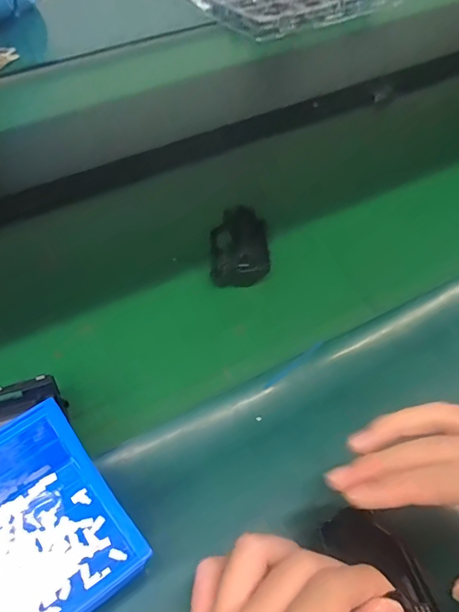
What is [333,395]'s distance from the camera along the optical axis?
1.135ft

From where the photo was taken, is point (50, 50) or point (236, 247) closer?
point (236, 247)

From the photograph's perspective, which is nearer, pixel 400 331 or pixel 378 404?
pixel 378 404

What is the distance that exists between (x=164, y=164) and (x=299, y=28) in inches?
14.90

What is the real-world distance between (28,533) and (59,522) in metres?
0.020

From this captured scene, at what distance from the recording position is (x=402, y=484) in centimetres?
21.2

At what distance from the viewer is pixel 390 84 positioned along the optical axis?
0.652 metres

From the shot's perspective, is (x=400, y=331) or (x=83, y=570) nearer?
(x=83, y=570)

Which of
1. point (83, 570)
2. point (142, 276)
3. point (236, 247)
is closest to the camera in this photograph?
point (83, 570)

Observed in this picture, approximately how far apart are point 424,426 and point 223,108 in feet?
2.173

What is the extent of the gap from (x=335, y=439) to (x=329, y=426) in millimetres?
10

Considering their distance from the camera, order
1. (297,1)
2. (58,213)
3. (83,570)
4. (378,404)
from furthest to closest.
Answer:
(297,1), (58,213), (378,404), (83,570)

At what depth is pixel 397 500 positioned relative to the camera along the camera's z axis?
207 millimetres

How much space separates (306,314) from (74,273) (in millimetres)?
301

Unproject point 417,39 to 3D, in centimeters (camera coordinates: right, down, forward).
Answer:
(31.5, -44.5, 82.4)

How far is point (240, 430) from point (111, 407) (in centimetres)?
10.7

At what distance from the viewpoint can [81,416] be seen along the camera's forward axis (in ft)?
1.122

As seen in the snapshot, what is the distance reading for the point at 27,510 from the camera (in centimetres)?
27.8

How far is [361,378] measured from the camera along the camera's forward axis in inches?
13.93

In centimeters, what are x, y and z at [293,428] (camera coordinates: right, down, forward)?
(4.7, 9.1, 33.3)

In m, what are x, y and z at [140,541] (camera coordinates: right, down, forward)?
(-0.049, 0.130, 0.240)

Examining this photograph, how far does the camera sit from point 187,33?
0.776 meters

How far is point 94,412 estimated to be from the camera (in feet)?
1.141
